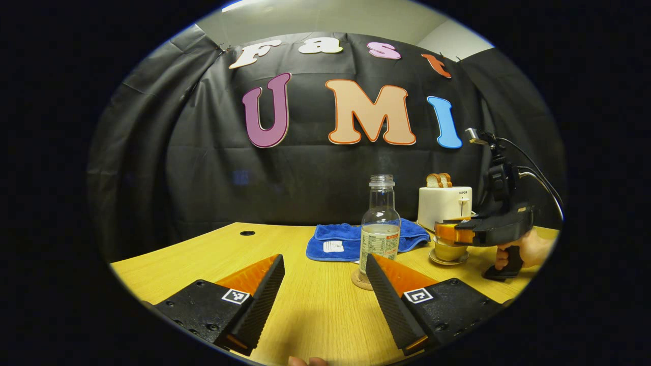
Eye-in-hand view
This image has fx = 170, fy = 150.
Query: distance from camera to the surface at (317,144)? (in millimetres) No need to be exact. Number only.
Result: 488
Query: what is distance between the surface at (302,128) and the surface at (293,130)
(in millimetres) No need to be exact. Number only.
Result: 32
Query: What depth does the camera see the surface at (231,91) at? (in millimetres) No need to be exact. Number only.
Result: 492
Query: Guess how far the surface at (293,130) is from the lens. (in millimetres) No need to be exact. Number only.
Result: 483
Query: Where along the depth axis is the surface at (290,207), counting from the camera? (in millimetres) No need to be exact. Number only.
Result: 493
